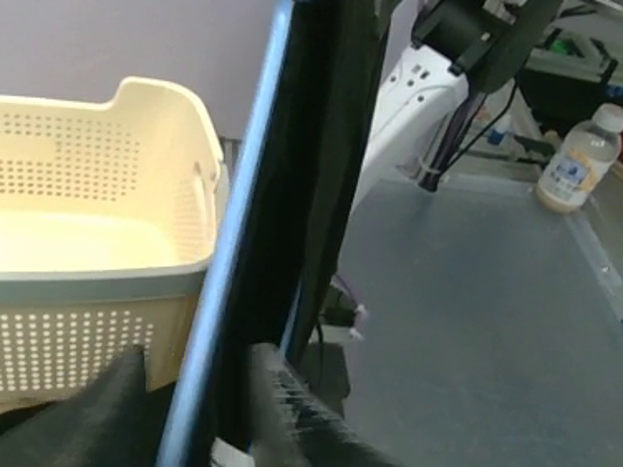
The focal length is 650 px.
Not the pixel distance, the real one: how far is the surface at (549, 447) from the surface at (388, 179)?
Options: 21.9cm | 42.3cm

42.3cm

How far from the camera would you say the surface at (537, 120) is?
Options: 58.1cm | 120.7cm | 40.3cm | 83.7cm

120.7cm

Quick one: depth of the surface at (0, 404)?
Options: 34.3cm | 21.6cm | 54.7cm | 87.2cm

54.7cm

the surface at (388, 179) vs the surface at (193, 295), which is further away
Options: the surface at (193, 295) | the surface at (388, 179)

the surface at (388, 179)

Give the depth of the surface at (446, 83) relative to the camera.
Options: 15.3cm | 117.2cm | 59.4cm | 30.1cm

59.4cm

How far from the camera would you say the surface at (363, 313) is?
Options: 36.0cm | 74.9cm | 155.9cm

74.9cm

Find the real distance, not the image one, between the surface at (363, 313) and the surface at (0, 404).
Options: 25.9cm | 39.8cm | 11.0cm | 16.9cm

39.8cm

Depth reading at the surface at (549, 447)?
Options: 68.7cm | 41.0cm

68.7cm

